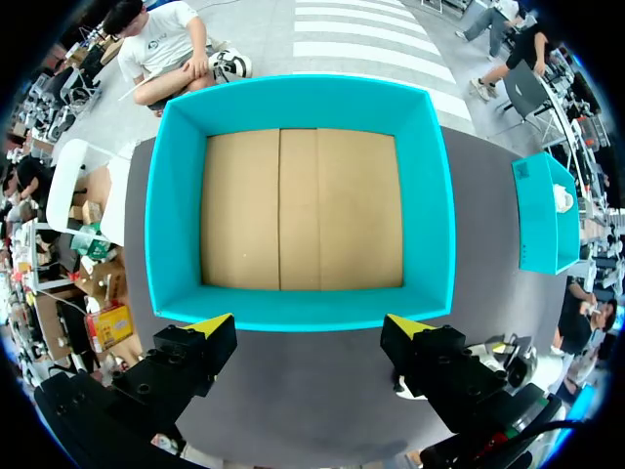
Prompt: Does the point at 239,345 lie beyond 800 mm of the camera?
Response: No

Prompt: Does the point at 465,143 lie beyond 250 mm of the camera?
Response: Yes

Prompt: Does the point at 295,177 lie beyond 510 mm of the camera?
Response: No

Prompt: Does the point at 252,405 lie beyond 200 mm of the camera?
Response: Yes

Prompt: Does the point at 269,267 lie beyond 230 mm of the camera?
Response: Yes

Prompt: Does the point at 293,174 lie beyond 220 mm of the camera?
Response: Yes

